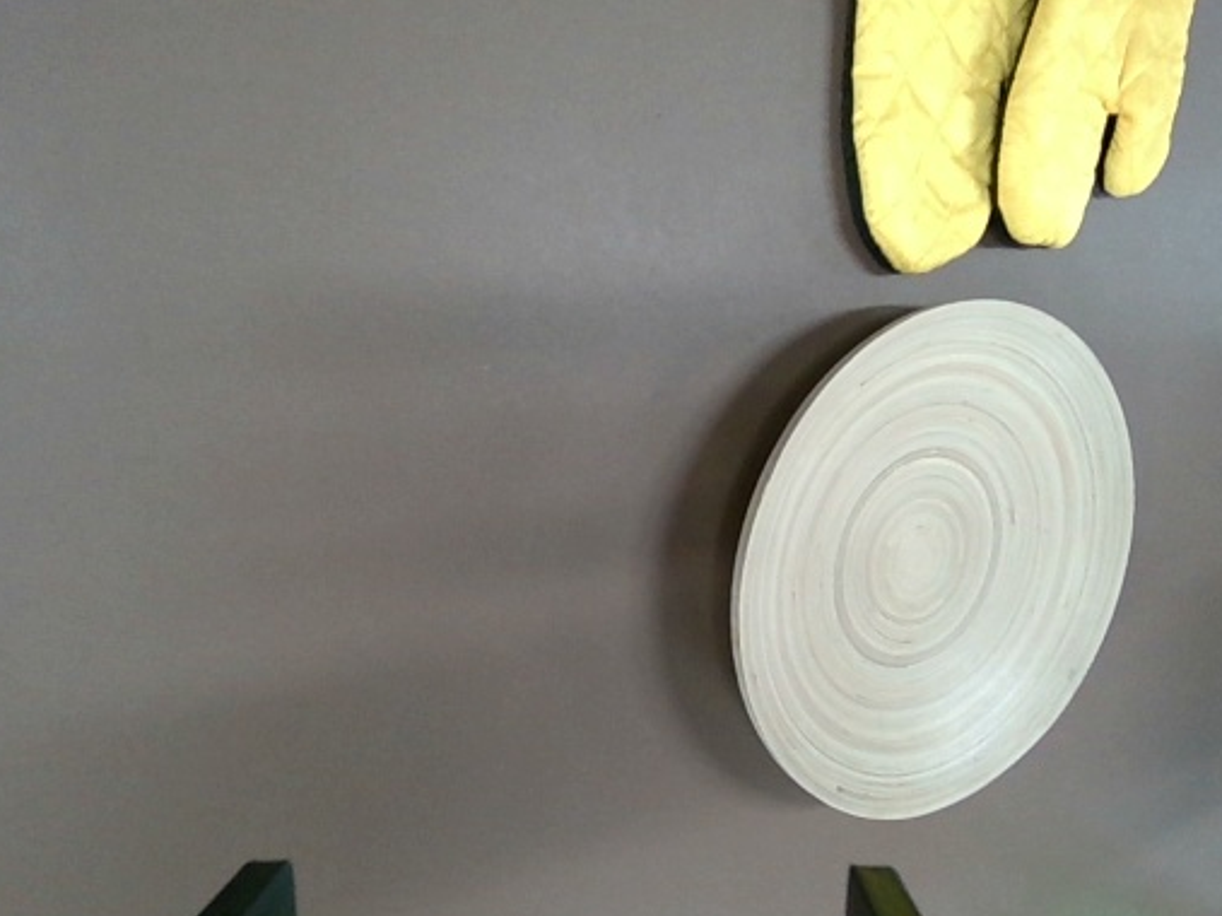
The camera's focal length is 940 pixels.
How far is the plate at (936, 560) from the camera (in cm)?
51.6
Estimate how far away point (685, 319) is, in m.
0.46
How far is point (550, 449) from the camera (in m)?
0.44
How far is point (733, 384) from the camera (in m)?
0.48
